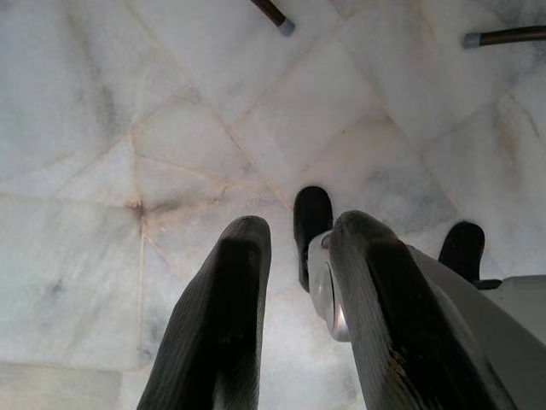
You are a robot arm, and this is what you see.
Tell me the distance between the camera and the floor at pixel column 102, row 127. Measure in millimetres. 655 mm
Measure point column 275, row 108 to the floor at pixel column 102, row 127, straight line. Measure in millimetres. 329 mm
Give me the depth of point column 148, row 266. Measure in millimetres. 671 mm
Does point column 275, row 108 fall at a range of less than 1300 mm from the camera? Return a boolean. True
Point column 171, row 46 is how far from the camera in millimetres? 644 mm
